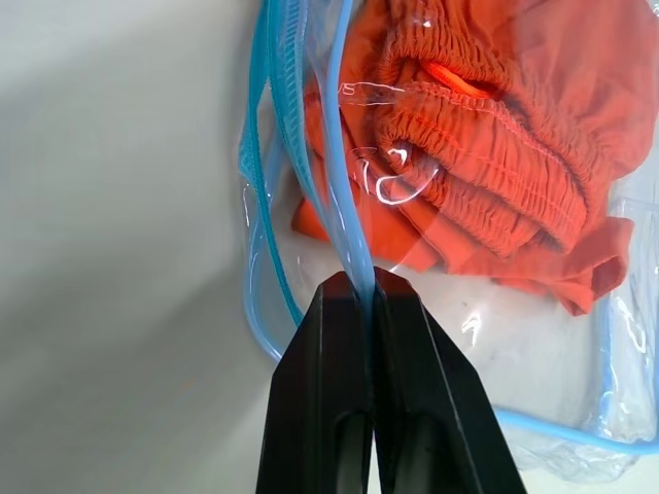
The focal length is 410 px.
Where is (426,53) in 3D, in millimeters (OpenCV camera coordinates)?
(31, -60, 126)

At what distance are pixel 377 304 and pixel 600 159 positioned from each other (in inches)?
5.03

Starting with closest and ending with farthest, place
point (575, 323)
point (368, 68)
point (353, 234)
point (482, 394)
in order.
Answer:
point (482, 394), point (353, 234), point (368, 68), point (575, 323)

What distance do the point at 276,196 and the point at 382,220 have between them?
35 mm

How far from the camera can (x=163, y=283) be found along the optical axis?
10.9 cm

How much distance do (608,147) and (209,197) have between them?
148mm

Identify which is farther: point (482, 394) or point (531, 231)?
point (531, 231)

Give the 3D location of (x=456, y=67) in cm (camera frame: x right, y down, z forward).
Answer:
(4.2, -5.7, 12.9)

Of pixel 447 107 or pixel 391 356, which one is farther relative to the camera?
pixel 447 107

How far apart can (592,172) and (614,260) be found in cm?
4.4

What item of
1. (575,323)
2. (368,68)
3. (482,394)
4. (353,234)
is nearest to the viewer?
(482,394)

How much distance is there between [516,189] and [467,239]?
0.023 metres

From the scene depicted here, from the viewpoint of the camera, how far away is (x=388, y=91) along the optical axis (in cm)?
12.6

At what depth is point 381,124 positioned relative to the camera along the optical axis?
124 mm

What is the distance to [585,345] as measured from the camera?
170 millimetres

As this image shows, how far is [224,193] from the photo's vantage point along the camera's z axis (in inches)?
4.69

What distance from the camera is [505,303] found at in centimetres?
16.1

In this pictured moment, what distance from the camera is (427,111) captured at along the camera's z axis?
0.125 meters

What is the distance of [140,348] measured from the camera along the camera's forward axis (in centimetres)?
10.5

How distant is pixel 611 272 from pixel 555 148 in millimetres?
64

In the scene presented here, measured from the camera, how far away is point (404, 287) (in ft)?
0.260

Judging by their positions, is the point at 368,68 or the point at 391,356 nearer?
the point at 391,356

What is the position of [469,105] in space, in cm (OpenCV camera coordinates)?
(4.6, -4.5, 13.0)
